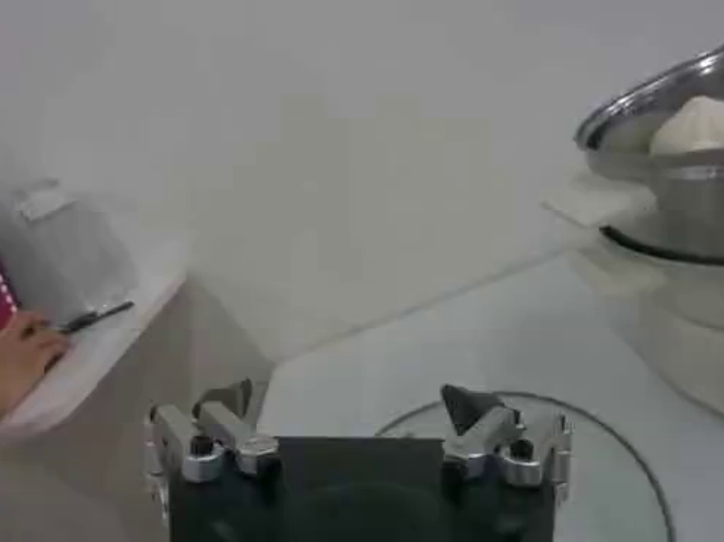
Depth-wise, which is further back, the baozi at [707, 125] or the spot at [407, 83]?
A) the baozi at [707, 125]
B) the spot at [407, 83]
B)
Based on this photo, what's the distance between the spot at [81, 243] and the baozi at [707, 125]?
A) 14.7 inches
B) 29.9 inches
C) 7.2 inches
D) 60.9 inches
B)
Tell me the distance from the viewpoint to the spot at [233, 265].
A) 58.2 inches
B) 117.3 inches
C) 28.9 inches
C)
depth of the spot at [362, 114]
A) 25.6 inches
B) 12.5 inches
A)
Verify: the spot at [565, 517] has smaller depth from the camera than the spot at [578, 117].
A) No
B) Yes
B)
